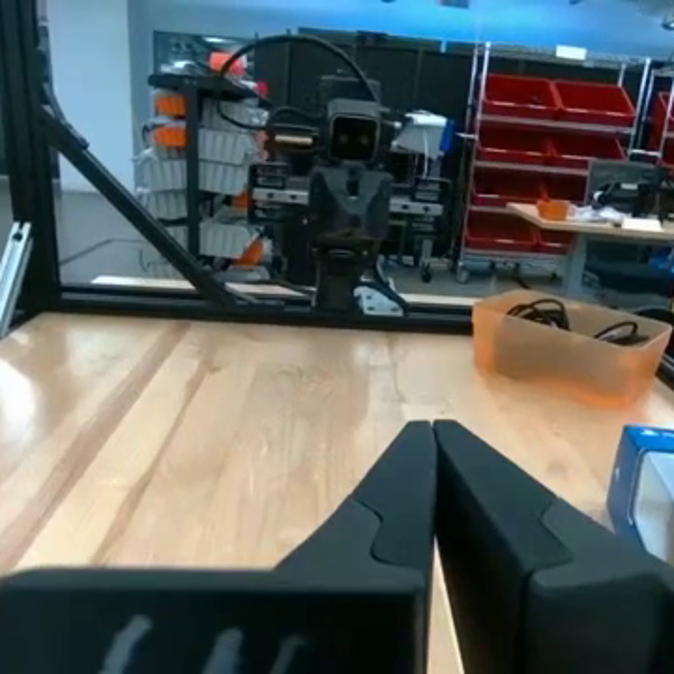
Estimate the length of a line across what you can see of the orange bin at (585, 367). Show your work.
Real span: about 19.1 cm
Edges: (474, 325), (656, 370)
Span in pixels = sqrt((656 - 474)^2 + (370 - 325)^2) = 187 px
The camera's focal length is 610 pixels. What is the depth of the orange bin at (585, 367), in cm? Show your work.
Distance = focal length * real span / span in pixels = 610 * 19.1 / 187 = 62.3 cm
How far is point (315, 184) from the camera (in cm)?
52.3
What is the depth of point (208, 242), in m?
2.71
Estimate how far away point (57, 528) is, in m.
0.36
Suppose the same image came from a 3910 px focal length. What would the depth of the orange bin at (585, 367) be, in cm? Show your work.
Distance = focal length * real span / span in pixels = 3910 * 19.1 / 187 = 399.4 cm
